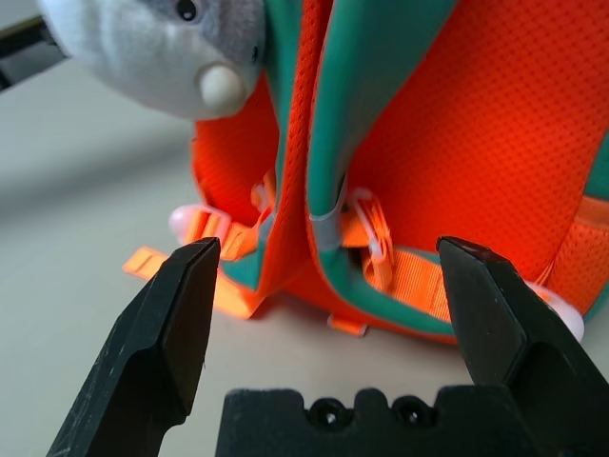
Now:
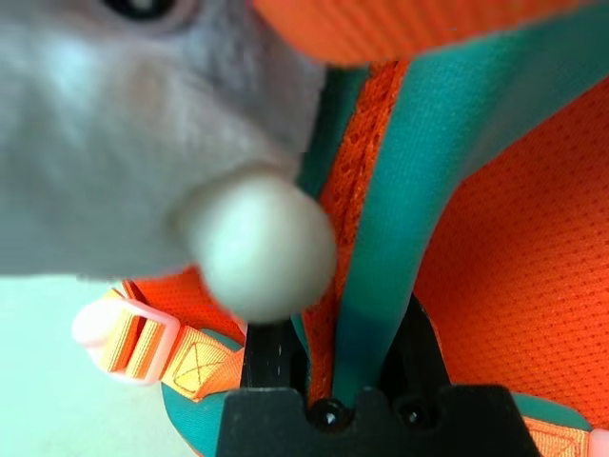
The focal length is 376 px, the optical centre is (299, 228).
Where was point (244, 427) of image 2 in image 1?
on the gripper
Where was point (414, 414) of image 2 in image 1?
on the gripper
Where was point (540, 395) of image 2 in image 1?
hidden
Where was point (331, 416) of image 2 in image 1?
on the gripper
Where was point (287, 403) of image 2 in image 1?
on the gripper
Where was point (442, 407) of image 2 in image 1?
on the gripper
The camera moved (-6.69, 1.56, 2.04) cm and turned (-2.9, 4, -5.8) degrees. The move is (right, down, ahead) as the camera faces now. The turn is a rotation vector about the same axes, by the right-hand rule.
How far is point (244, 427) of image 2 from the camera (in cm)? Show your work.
In image 1: it moves with the camera, so can't triangulate
Depth by eye ≈ 6.1 cm
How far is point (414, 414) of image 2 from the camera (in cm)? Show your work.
In image 1: it moves with the camera, so can't triangulate
Depth by eye ≈ 6.7 cm
